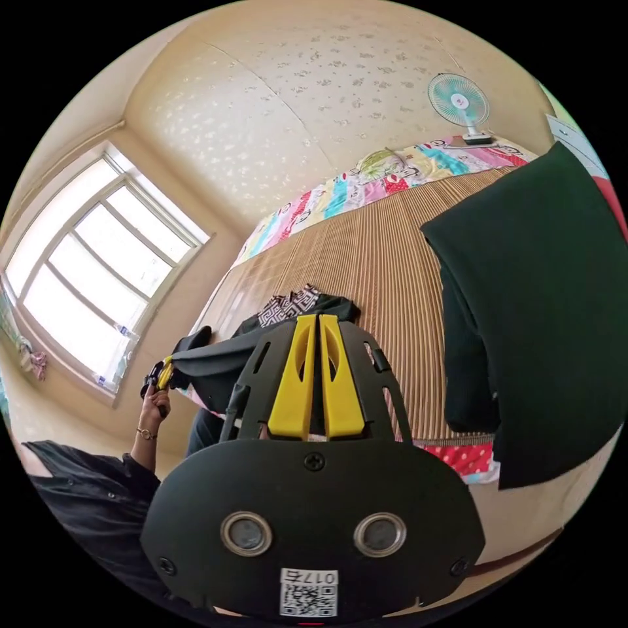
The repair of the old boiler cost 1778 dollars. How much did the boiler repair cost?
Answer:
The boiler repair cost 1778 dollars.
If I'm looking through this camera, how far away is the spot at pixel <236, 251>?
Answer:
The estimated depth of the spot at pixel <236, 251> from the camera is 73.6 inches.
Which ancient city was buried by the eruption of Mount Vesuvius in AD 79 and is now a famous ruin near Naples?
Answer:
Pompeii
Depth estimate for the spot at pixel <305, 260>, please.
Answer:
From the lens, the spot at pixel <305, 260> is about 27.7 inches away.
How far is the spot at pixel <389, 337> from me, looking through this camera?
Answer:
The range from the camera to the spot at pixel <389, 337> is 13.2 inches.
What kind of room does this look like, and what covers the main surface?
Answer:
It looks like a bedroom, with a brown slatted mat covering the bed.
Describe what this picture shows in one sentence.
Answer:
A fisheye view over a black and yellow gripper shows a bed with dark clothing on it, a small fan near the wall, and a person at the left holding another gripper.
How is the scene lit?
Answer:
Bright daylight from a window
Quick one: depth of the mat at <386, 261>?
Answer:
The distance from the camera to the mat at <386, 261> comes out to 17.8 inches.
